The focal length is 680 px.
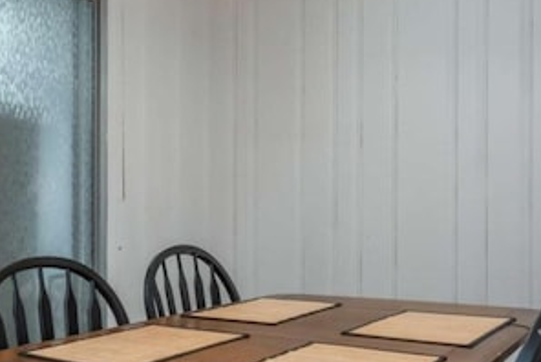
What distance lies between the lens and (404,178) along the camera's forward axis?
3.15 meters

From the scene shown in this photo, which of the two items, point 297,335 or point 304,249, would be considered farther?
point 304,249

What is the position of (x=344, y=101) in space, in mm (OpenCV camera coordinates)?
(347, -378, 3305)

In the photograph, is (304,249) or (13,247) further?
(304,249)

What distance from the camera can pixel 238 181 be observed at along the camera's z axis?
358 cm

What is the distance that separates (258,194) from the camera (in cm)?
353

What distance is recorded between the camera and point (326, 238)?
3333 millimetres

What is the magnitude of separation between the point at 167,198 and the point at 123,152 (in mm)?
385

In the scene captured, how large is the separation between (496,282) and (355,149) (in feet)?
2.83

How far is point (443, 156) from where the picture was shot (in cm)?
307

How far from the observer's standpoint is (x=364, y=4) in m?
3.26

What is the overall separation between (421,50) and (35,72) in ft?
5.53

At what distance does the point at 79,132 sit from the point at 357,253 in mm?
1398

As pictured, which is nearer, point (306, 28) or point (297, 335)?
point (297, 335)

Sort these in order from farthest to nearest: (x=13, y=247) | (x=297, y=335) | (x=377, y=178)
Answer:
(x=377, y=178) → (x=13, y=247) → (x=297, y=335)

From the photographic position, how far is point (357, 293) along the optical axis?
3230 mm

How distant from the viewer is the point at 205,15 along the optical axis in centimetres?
366

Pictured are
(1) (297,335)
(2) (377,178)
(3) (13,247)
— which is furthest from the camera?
(2) (377,178)

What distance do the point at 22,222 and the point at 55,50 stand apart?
75cm

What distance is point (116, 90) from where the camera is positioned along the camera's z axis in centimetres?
304

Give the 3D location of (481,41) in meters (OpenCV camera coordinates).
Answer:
(0.90, -0.60, 3.01)

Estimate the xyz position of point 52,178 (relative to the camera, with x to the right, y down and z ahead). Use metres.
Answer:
(-0.92, -0.01, 2.79)

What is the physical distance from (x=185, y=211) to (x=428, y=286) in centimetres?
125
